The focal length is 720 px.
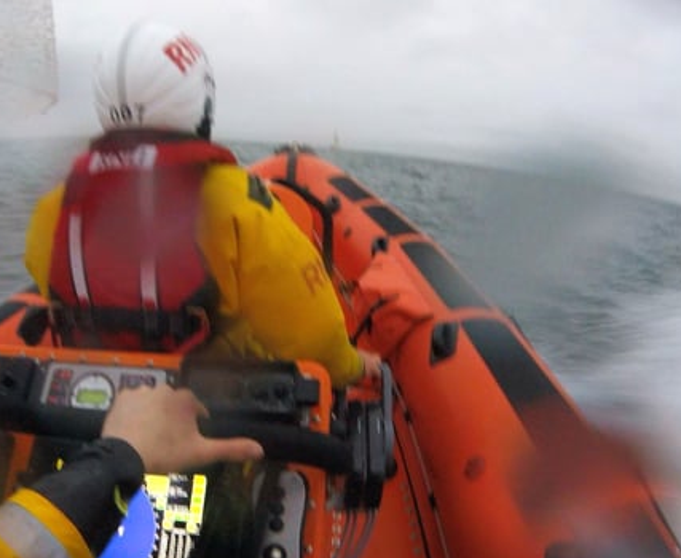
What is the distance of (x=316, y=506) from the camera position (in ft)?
3.26

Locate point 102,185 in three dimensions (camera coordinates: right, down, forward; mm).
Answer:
(-396, -155, 1190)

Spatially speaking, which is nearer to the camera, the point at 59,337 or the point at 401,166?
the point at 59,337

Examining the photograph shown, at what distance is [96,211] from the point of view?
3.90 feet

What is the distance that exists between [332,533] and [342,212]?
2155 mm

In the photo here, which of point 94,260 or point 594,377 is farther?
point 594,377

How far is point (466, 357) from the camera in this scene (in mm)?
1972

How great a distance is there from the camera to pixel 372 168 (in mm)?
13509

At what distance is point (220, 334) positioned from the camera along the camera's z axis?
4.03 ft

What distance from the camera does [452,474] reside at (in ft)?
5.55

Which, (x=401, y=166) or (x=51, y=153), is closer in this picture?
(x=51, y=153)

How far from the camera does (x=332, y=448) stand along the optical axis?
30.9 inches

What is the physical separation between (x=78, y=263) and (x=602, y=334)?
11.5ft

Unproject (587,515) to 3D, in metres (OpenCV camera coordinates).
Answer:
(0.48, 0.46, 1.38)

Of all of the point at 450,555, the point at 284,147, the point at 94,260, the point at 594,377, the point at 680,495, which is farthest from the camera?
the point at 284,147

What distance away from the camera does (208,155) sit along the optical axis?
123 centimetres

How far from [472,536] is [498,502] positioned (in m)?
0.09

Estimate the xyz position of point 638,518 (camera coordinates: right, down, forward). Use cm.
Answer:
(58, 47, 139)

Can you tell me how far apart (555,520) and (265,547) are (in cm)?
69

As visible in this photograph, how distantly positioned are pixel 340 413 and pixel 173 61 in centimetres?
69

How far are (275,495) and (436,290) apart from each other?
149 centimetres

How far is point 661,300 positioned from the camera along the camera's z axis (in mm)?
4583

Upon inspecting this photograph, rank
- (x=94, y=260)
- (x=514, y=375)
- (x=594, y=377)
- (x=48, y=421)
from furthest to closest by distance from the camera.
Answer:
(x=594, y=377) → (x=514, y=375) → (x=94, y=260) → (x=48, y=421)
